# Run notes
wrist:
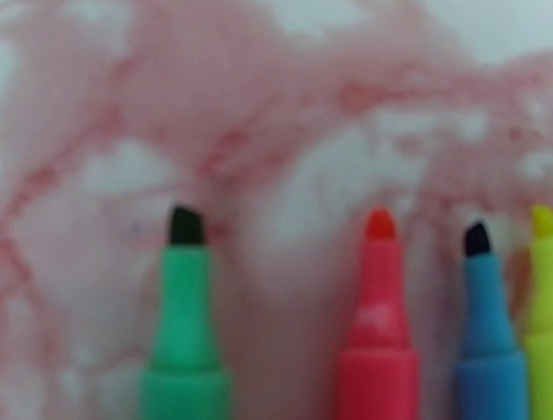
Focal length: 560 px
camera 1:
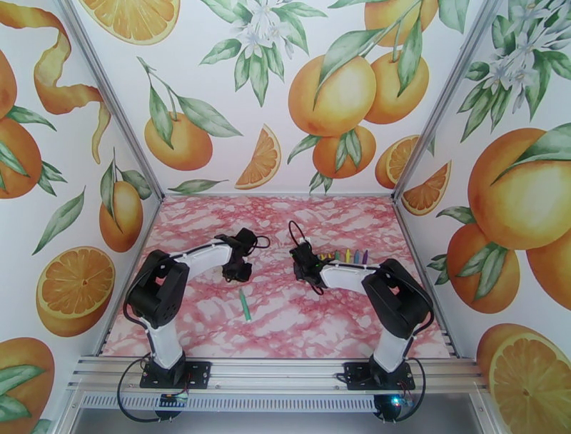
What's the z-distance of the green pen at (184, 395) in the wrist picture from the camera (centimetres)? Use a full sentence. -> The green pen at (184, 395) in the wrist picture lies at roughly 7.9 cm from the camera.
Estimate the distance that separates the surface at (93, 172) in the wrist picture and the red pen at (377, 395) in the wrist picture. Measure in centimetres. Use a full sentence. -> The distance of the surface at (93, 172) in the wrist picture from the red pen at (377, 395) in the wrist picture is about 6.6 cm.
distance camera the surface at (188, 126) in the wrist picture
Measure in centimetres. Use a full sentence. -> In camera coordinates, the surface at (188, 126) in the wrist picture has a depth of 10.7 cm.
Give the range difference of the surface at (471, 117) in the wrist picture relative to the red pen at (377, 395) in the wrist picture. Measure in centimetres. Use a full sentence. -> The front-to-back separation from the red pen at (377, 395) in the wrist picture back to the surface at (471, 117) in the wrist picture is 2.9 cm.
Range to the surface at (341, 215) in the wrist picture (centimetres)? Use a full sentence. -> Relative to the camera, the surface at (341, 215) in the wrist picture sits at a depth of 10.9 cm.
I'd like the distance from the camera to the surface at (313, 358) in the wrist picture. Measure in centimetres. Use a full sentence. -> Along the camera's viewing axis, the surface at (313, 358) in the wrist picture is 10.2 cm out.
